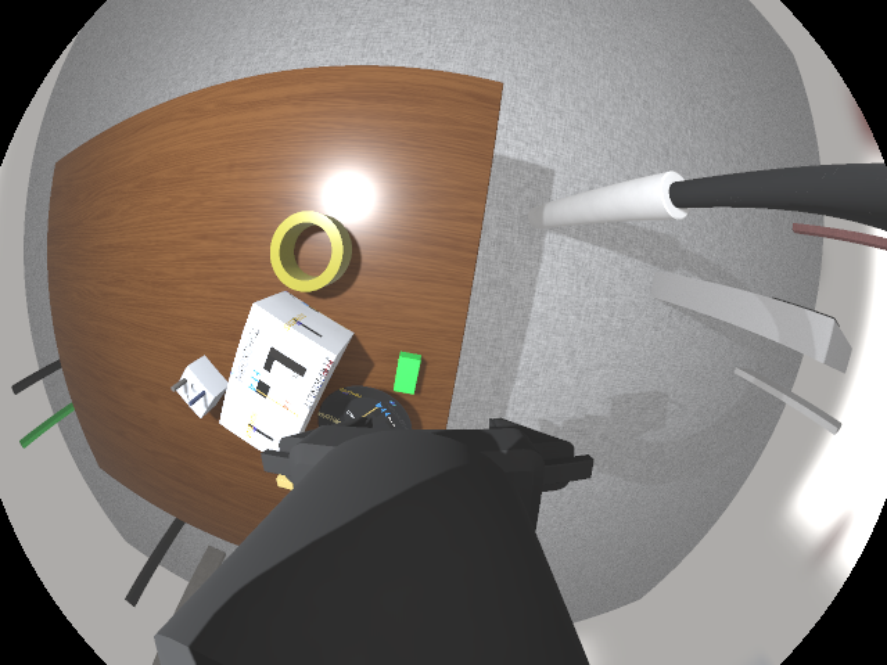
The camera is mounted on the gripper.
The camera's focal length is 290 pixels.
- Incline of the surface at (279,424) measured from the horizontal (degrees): 0
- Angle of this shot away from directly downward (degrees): 17
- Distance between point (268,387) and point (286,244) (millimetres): 194
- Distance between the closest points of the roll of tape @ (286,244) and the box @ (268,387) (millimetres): 25
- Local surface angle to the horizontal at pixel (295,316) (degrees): 90
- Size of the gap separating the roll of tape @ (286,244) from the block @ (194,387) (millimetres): 248
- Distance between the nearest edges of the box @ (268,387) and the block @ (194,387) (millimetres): 40
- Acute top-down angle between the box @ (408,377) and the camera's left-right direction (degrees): 78
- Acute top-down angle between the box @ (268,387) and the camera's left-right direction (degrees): 57
